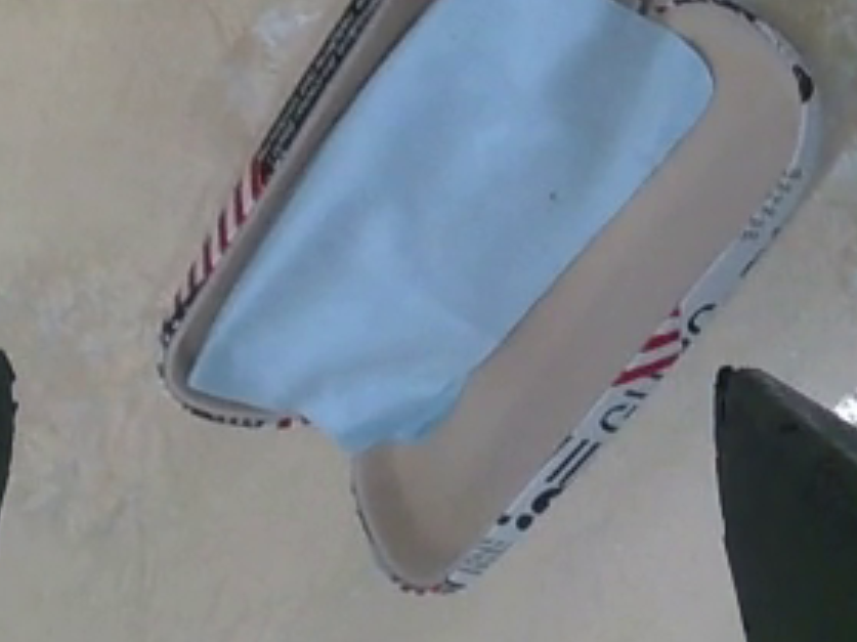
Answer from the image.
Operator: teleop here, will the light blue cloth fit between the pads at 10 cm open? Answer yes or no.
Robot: Yes.
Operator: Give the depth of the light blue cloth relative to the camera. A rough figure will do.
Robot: Roughly 27 cm.
